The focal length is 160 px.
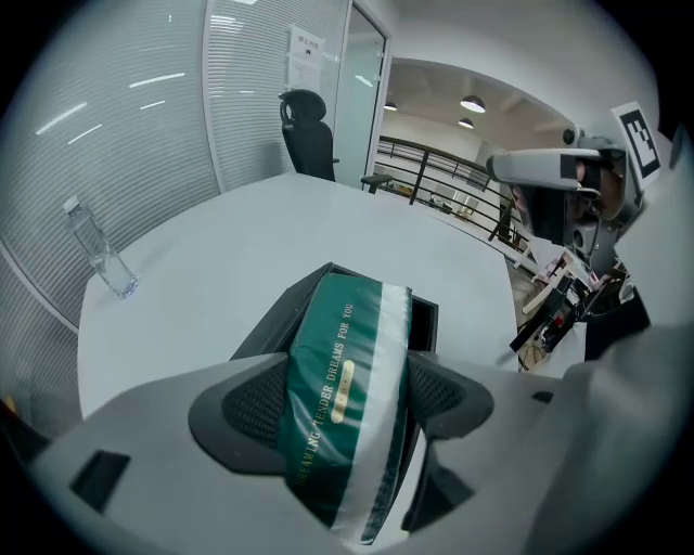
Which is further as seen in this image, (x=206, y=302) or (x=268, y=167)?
(x=268, y=167)

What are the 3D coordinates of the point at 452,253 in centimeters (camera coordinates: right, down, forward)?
(28.8, -6.3, 38.7)

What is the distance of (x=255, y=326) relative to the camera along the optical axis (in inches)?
8.26

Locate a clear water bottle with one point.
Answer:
(104, 256)

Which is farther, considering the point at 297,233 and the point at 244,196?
the point at 244,196

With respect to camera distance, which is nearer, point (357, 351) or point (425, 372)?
point (425, 372)

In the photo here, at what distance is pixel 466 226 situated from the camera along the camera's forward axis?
2274 millimetres

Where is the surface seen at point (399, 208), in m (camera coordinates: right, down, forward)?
(0.193, -0.240, 0.533)

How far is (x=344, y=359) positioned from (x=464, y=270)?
1.293ft

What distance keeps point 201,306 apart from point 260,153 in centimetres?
102.6

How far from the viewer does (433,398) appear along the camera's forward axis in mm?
62

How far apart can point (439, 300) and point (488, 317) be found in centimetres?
11.6

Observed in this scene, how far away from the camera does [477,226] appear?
2356 mm

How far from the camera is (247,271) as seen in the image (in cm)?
28.0

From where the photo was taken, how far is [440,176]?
2750 millimetres

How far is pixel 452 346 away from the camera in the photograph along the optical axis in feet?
0.707

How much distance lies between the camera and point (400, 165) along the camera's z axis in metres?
2.830

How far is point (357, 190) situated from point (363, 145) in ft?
5.716
